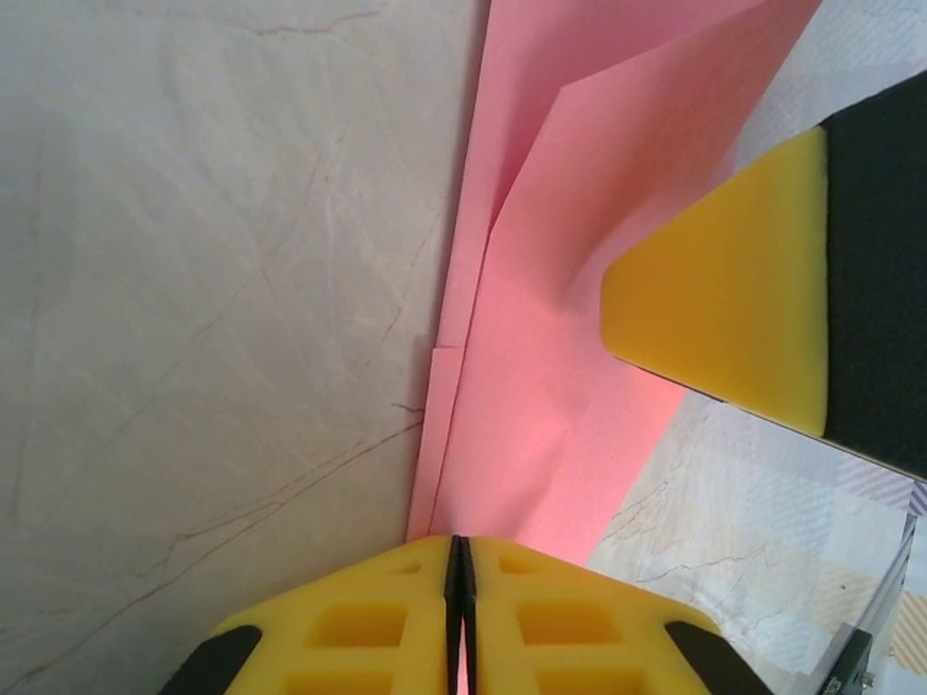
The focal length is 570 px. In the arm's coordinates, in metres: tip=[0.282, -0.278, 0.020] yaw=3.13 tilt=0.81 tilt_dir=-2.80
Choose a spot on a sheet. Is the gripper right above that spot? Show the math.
Sheet: at (551, 364)
Spot straight below the gripper: (444, 555)
Gap right in the picture ≈ 0.025 m
Gap up in the picture ≈ 0.029 m
Picture right, in the arm's axes = (cos(yaw), sin(yaw)) = (cos(3.13), sin(3.13)) = (-1.000, 0.012)
Picture up, in the arm's axes = (-sin(yaw), cos(yaw)) = (-0.012, -1.000)
Move = gap right × picture right + gap up × picture up = 0.025 × (-1.000, 0.012) + 0.029 × (-0.012, -1.000) = (-0.025, -0.029) m
New position = tip + move = (0.282, -0.278) + (-0.025, -0.029) = (0.257, -0.307) m
Distance to move = √((-0.025)² + (-0.029)²) = 0.038 m
Lined up (within 0.02 m)? 0.038 ≥ 0.02, so no
